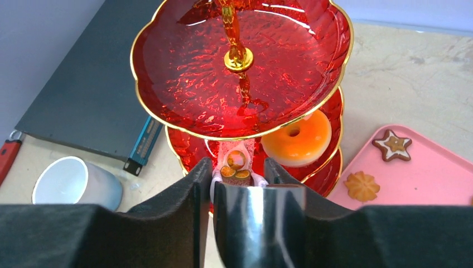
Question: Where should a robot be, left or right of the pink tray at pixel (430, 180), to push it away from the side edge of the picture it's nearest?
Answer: Right.

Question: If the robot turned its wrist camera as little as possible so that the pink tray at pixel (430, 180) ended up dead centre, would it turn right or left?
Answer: Right.

